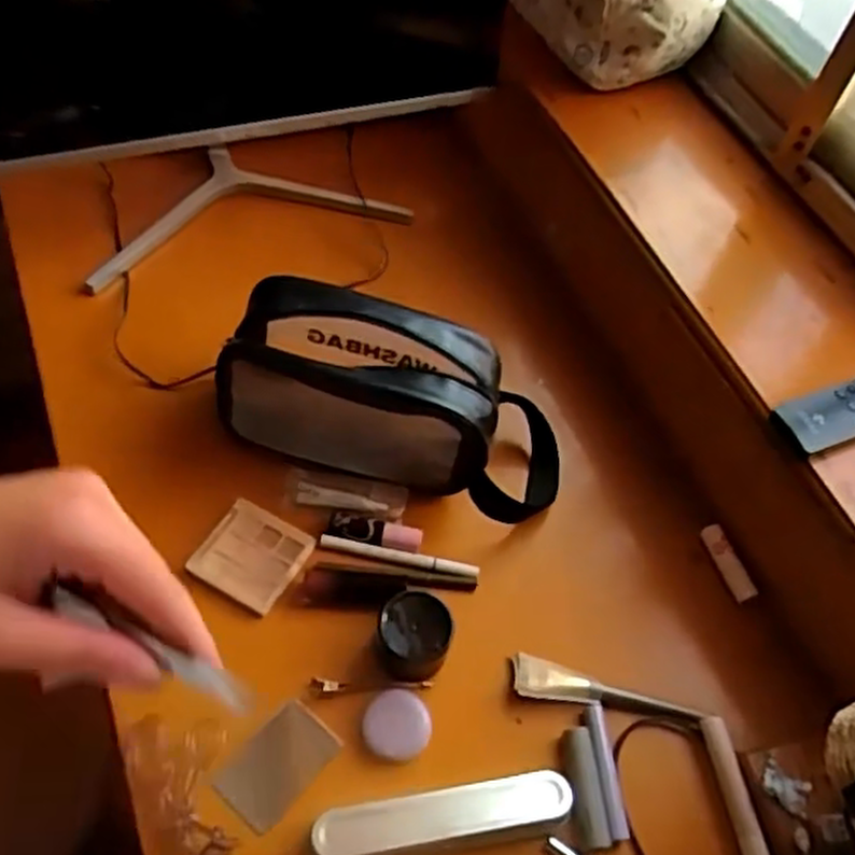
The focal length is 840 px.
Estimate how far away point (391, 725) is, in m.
0.569
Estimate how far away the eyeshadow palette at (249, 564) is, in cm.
62.9
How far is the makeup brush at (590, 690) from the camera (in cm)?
60.4
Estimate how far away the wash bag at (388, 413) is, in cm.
65.7
